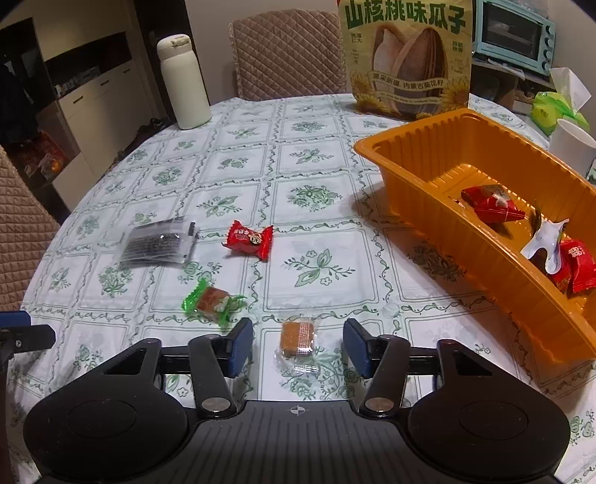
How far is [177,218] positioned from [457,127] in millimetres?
326

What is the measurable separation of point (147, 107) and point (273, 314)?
3175mm

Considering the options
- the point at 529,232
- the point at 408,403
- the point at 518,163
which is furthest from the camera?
the point at 518,163

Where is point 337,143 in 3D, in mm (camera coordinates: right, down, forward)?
(53, -151, 345)

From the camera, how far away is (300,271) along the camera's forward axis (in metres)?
0.220

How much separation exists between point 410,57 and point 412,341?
0.372 metres

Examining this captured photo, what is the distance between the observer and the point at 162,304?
21.3 centimetres

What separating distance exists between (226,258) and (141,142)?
2654 mm

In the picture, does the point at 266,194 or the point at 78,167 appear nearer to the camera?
the point at 266,194

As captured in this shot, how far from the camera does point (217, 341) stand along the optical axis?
9.3 cm

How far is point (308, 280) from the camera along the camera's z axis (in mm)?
214

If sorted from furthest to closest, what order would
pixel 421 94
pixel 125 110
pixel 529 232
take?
pixel 125 110, pixel 421 94, pixel 529 232

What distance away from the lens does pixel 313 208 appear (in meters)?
0.265

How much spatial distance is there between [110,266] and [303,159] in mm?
258

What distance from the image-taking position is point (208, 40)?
0.943 metres

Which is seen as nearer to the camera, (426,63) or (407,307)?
(407,307)

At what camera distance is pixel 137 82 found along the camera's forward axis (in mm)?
2104

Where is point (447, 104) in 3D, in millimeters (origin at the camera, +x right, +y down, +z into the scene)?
(227, -231, 330)

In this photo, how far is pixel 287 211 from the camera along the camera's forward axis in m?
0.267

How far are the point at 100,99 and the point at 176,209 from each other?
242.7 cm

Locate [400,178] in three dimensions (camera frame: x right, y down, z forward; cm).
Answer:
(7.3, -5.6, 18.2)

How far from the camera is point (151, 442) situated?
4.0 cm
